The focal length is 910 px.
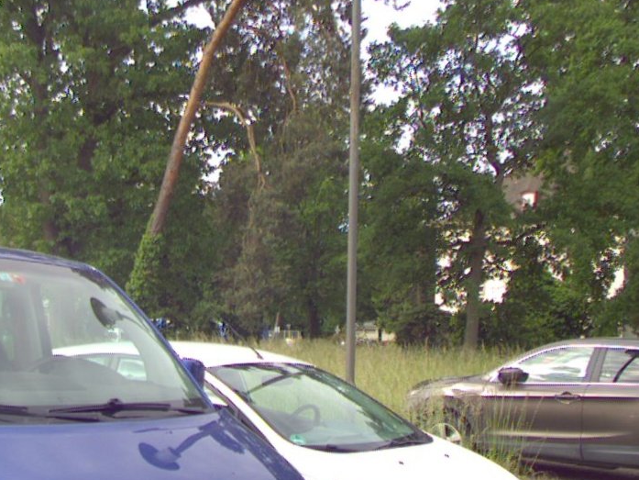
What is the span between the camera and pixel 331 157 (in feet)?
109

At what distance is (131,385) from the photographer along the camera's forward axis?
3.46 m

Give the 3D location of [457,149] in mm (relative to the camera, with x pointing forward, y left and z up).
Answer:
(47365, -6320, 4111)

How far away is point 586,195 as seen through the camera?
4245cm

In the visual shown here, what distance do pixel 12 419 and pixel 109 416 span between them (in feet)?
1.36

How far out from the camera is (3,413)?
9.01ft

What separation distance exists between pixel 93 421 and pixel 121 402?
0.91 feet

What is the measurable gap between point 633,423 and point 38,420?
835cm

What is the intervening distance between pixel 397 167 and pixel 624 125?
16779 millimetres

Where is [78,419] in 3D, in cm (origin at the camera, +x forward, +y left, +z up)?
(287, 79, -56)

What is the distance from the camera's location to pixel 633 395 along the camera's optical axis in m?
10.0

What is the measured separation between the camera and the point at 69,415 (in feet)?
9.39

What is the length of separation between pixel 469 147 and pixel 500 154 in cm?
879

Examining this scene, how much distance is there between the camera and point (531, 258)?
49.4 meters

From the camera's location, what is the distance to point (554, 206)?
143 ft

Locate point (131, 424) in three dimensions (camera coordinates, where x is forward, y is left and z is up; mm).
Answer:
(2970, 630, -593)

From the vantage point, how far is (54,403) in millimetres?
2886

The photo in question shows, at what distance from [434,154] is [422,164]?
1.66m
